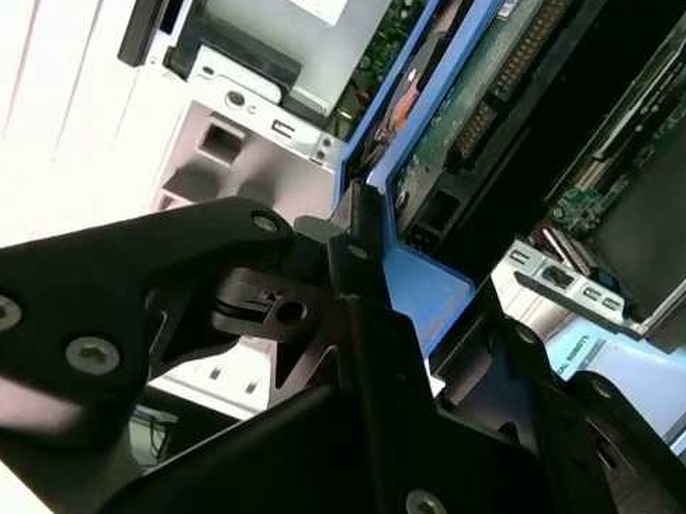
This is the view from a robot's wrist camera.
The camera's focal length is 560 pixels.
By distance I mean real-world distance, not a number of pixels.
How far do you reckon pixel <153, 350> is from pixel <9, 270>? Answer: 2.6 centimetres
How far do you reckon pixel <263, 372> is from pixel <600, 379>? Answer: 48.1 centimetres
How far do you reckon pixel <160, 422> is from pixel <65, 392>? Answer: 144.2 centimetres
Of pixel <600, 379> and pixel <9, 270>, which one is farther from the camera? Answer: pixel <600, 379>
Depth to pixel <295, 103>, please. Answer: 28.9 centimetres
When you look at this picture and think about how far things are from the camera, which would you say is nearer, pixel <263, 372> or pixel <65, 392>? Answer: pixel <65, 392>
